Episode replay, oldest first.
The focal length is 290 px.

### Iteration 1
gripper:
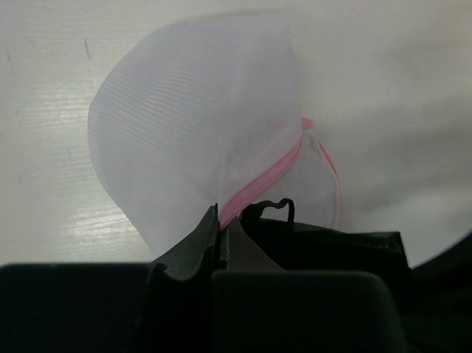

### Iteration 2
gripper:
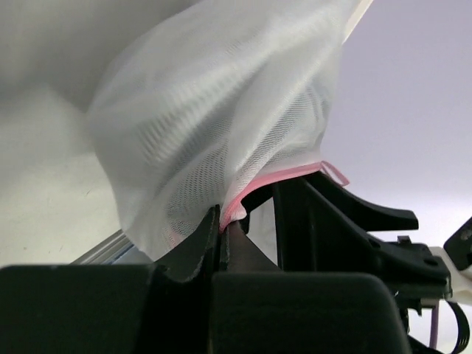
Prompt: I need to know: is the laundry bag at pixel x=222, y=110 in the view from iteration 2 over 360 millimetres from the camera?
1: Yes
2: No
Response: 2: No

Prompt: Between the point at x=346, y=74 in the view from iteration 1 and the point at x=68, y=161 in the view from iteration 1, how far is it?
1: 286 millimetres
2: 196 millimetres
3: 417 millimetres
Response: 1: 286 millimetres

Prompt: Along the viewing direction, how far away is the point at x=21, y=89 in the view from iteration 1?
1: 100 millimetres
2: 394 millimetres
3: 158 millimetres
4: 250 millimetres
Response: 4: 250 millimetres

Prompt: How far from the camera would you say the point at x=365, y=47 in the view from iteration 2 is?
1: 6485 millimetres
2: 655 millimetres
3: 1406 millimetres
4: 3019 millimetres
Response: 2: 655 millimetres

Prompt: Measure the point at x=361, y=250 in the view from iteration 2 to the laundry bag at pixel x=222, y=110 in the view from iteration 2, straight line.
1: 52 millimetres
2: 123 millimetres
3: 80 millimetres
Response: 2: 123 millimetres

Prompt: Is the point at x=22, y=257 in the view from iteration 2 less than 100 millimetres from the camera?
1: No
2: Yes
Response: 1: No

